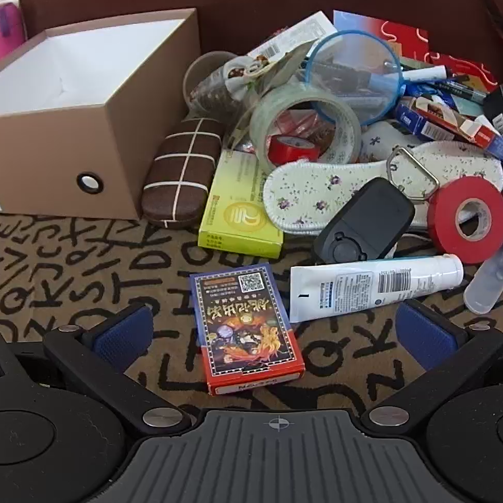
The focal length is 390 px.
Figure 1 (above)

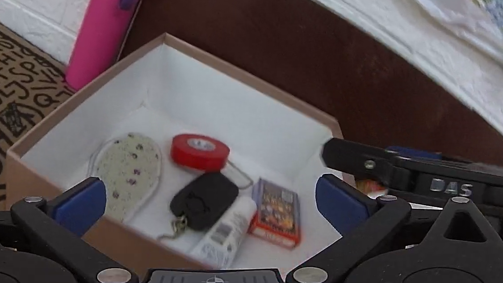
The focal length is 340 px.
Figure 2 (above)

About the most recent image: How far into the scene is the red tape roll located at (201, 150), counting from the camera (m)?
0.398m

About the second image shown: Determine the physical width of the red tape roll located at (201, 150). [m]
0.070m

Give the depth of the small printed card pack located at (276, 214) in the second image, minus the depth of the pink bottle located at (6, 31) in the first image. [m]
-0.076m

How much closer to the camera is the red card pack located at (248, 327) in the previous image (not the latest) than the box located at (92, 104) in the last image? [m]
0.046m

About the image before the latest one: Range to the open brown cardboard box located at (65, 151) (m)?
0.283m

